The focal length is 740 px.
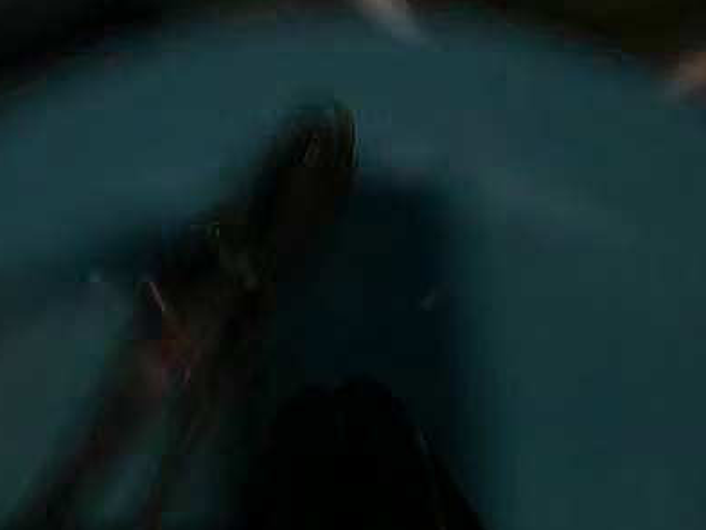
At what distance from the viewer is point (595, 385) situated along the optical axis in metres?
0.119

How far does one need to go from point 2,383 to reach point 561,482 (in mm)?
85

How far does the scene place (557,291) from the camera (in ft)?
0.396

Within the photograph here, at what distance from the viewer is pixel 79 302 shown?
0.331 feet

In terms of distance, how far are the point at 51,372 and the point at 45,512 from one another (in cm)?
1.9

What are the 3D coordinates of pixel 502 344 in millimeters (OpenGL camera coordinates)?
(24, -13, -119)

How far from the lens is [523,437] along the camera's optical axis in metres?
0.116

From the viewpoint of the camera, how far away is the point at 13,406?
9.7cm

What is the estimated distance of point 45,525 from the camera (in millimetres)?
93

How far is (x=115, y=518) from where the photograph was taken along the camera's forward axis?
93mm

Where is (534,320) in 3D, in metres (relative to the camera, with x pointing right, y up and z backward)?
(0.029, -0.009, -0.120)

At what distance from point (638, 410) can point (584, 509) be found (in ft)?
0.059

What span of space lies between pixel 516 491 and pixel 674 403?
0.029m

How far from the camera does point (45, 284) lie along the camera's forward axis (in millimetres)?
99

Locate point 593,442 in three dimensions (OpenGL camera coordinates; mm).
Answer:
(38, -28, -117)

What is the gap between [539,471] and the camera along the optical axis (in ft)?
0.374

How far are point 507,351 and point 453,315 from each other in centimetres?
1.1
